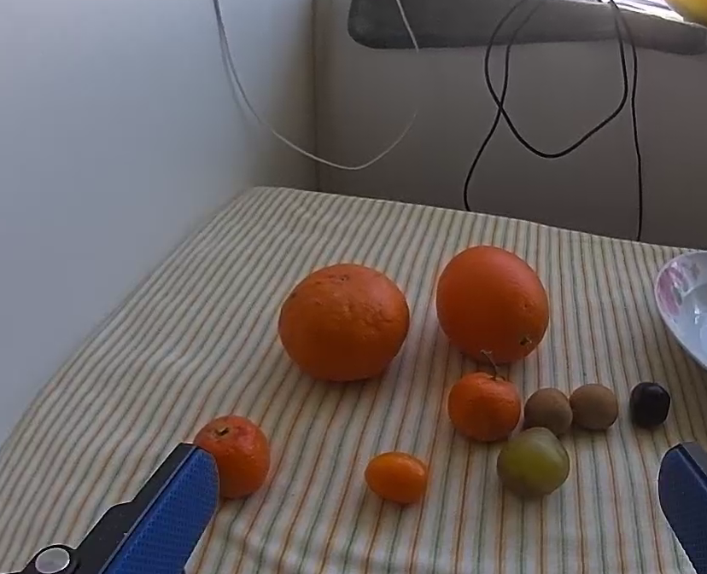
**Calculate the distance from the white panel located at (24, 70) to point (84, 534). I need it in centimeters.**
24.4

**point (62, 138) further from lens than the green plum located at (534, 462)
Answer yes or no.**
yes

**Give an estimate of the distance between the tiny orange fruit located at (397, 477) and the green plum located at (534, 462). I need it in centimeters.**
6.1

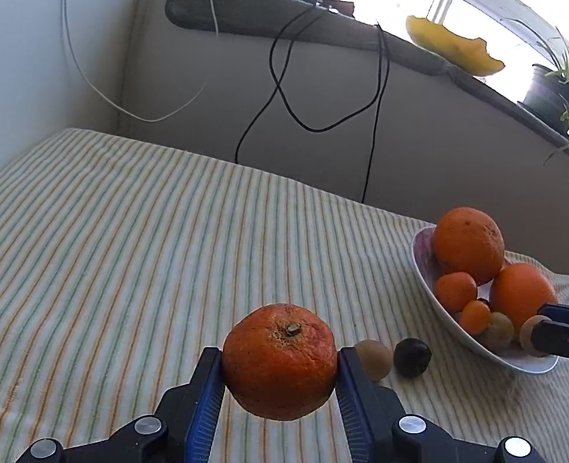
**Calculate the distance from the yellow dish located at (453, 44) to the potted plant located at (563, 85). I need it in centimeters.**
25.4

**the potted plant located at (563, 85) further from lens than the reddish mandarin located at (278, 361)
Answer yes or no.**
yes

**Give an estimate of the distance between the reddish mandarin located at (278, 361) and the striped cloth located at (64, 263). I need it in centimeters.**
17.4

